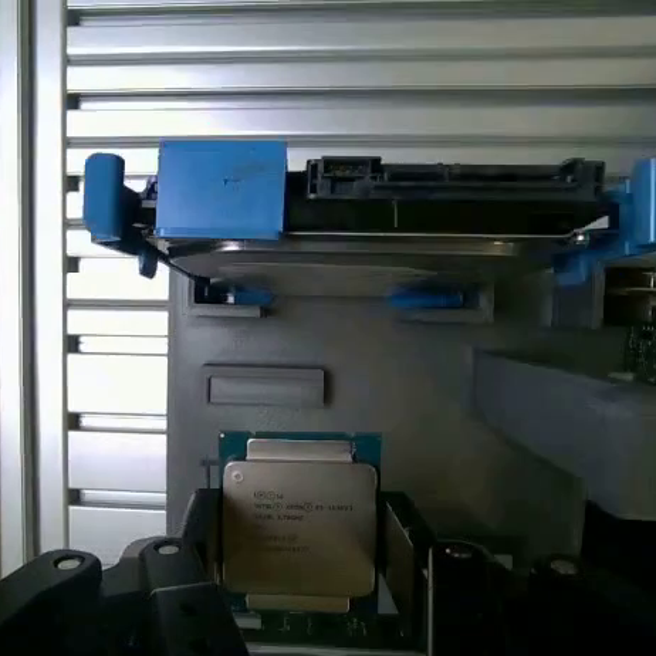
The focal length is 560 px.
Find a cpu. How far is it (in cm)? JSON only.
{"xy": [298, 524], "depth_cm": 13.8}
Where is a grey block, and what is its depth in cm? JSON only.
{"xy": [597, 428], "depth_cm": 13.2}
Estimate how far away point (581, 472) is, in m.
0.140
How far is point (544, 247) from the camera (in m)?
0.116
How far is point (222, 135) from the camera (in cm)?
26.6
